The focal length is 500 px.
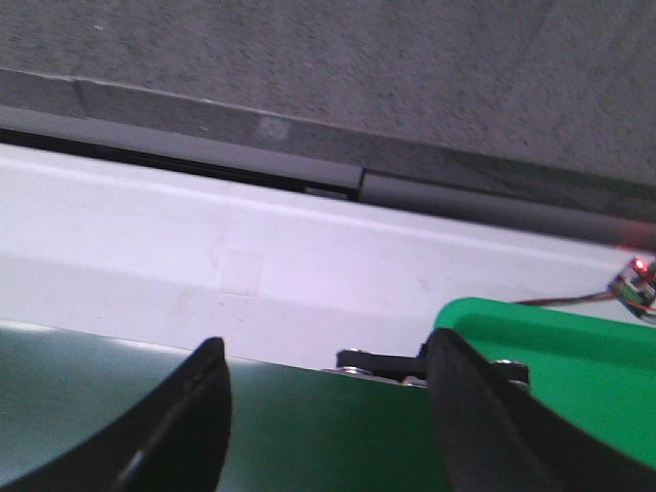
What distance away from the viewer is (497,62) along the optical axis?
1.469 ft

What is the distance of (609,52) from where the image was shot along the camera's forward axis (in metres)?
0.472

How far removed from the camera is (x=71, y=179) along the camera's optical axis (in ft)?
1.388

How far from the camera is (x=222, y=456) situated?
106 mm

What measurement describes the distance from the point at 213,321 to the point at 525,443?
1.060ft

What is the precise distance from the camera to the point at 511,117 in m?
0.410

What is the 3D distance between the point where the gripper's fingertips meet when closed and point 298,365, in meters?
0.254

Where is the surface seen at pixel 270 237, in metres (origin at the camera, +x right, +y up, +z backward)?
(-0.046, -0.003, -0.424)

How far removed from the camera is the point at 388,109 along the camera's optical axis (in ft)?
1.300

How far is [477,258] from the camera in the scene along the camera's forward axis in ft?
1.451

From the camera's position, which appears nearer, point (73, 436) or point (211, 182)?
point (73, 436)

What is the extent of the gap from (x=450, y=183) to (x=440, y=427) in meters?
0.349

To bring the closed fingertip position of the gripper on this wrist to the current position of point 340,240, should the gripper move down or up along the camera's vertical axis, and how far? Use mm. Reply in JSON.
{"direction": "up", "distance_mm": 27}

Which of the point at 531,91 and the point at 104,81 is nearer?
the point at 104,81

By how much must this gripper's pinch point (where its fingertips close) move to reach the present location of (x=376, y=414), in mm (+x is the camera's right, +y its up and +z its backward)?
(27, -72, -175)

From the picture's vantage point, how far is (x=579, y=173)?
388 millimetres

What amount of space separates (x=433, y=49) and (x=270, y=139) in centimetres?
17.2

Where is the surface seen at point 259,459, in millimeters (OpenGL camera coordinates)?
(-35, -120, -271)

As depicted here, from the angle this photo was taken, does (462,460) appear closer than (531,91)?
Yes

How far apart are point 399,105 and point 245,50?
0.131 metres

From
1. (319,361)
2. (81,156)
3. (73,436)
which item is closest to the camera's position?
(73,436)

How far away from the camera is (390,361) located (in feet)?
1.056

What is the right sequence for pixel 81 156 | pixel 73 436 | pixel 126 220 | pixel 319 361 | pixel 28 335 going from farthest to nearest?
pixel 81 156 > pixel 126 220 > pixel 319 361 > pixel 28 335 > pixel 73 436

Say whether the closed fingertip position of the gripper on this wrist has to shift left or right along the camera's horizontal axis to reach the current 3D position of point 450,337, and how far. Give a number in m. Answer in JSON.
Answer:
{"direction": "right", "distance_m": 0.023}

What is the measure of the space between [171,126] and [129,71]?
0.048m

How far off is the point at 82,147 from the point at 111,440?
41.9cm

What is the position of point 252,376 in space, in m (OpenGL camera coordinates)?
(-0.042, -0.083, -0.293)
